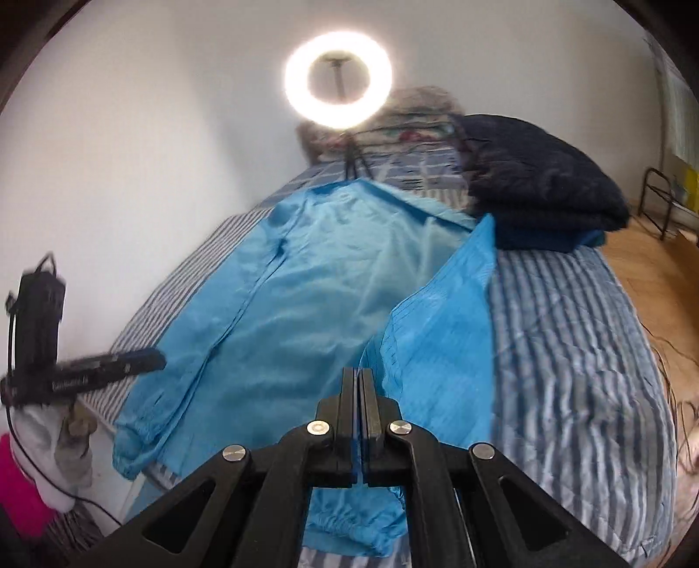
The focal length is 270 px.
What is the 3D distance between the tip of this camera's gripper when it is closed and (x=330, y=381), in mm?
137

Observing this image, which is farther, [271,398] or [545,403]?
[271,398]

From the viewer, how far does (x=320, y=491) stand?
0.588 feet

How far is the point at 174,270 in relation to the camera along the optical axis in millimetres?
610

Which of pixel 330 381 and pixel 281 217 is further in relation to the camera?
pixel 281 217

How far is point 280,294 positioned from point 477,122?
0.505 m

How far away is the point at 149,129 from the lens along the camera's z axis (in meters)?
0.486

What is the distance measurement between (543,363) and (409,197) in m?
0.414

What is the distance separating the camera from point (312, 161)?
1276 millimetres

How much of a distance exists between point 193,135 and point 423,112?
932 mm

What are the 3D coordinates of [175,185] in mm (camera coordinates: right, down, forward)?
(-512, -349, 631)

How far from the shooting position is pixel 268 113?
93.8 centimetres

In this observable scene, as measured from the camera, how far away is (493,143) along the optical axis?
1.160ft

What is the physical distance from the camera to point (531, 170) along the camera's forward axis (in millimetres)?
290

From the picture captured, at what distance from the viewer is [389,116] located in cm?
101.2

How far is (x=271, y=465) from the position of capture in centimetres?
6.0

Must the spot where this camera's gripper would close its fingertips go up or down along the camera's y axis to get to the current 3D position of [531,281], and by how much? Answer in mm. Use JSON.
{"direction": "up", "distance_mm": 67}

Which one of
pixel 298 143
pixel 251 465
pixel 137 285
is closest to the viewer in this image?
pixel 251 465

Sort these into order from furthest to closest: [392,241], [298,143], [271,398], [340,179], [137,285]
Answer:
1. [298,143]
2. [340,179]
3. [137,285]
4. [392,241]
5. [271,398]

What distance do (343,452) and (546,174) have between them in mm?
426

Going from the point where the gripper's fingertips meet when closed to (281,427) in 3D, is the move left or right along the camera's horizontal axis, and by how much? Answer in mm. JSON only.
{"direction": "left", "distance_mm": 64}

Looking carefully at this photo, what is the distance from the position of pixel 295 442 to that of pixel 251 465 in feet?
0.049

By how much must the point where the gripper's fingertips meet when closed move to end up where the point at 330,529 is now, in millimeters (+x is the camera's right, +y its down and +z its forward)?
(-14, 140, 26)

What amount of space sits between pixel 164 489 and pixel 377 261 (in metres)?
0.424

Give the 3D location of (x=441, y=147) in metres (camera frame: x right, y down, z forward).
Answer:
(0.436, -0.717, 1.043)

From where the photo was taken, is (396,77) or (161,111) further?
(396,77)

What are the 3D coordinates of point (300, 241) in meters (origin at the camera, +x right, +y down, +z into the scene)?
(-0.092, -0.120, 0.518)
